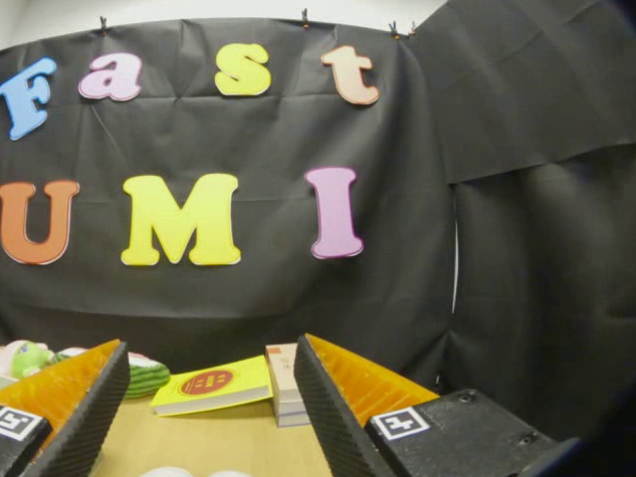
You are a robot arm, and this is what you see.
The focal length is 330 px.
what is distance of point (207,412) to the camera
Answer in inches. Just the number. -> 25.0
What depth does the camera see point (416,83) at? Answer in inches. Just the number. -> 46.1
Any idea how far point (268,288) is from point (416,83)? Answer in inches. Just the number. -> 41.9
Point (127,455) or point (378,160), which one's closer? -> point (127,455)
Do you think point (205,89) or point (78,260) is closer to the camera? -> point (78,260)
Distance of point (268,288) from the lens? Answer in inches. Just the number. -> 37.6
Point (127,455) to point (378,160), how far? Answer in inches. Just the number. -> 45.1
